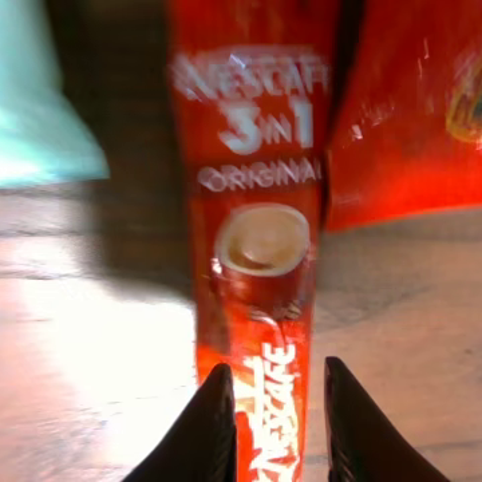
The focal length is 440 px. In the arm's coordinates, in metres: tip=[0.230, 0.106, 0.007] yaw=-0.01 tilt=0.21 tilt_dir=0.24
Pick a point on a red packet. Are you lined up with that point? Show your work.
Red packet: at (251, 59)
Where the gripper would land: (266, 393)
Gap right in the image ≈ -0.002 m
Gap up in the image ≈ 0.069 m
Image right, in the arm's axes = (cos(yaw), sin(yaw)) = (cos(-0.01), sin(-0.01)) = (1.000, -0.010)
Image up, in the arm's axes = (-sin(yaw), cos(yaw)) = (0.010, 1.000)
Move = gap right * image right + gap up * image up = -0.002 * (1.000, -0.010) + 0.069 * (0.010, 1.000) = (-0.001, 0.069) m
Goal = tip + move = (0.230, 0.106) + (-0.001, 0.069) = (0.229, 0.175) m
Distance to move = sqrt((-0.001)^2 + 0.069^2) = 0.069 m
Lined up (within 0.02 m)? 0.069 >= 0.02, so no
